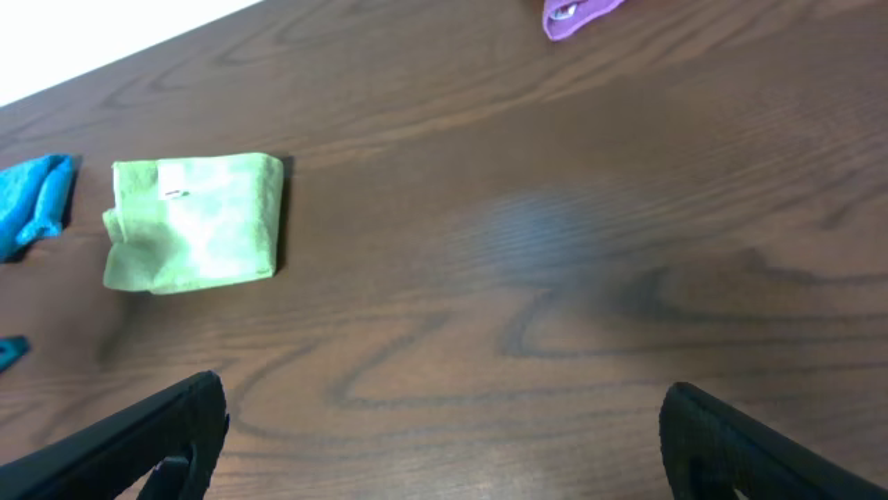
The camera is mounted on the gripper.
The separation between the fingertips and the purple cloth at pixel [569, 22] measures 44 cm.
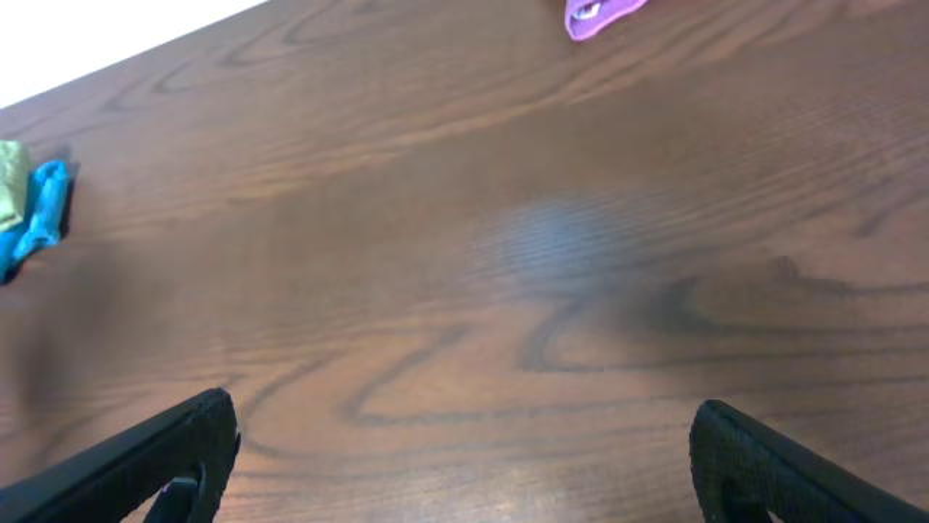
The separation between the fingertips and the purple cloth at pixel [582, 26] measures 43 cm.
